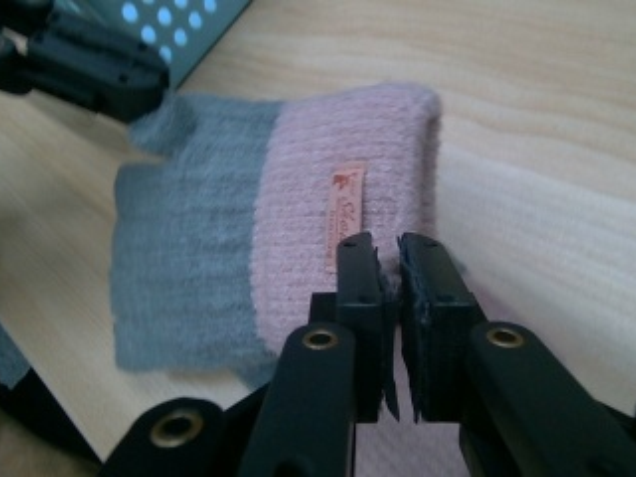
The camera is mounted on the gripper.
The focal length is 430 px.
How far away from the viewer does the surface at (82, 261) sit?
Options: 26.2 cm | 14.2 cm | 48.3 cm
26.2 cm

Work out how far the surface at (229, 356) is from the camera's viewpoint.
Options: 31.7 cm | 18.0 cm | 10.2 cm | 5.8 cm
18.0 cm

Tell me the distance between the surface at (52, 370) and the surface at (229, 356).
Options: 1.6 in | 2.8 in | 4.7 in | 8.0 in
4.7 in

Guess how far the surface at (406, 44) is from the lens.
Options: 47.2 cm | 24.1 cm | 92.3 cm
24.1 cm

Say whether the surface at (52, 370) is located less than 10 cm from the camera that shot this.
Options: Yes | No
No

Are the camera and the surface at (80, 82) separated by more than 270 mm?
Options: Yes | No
No

